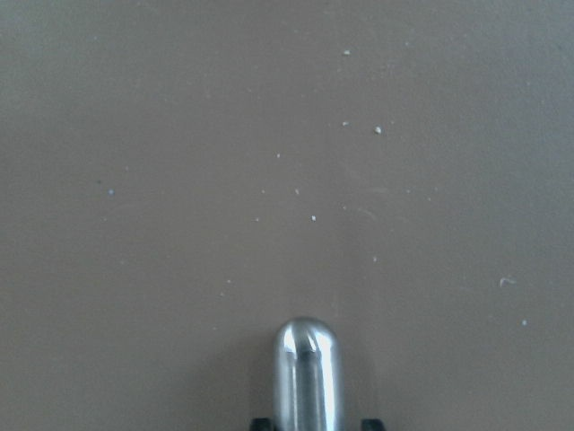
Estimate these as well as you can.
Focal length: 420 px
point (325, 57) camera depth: 0.159 meters
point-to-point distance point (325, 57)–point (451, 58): 0.048 meters
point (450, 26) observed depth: 0.157 meters
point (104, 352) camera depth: 0.159 meters
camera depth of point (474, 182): 0.156 meters
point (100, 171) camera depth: 0.161 meters
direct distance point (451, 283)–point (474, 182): 0.039 meters
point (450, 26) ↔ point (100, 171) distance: 0.144 meters
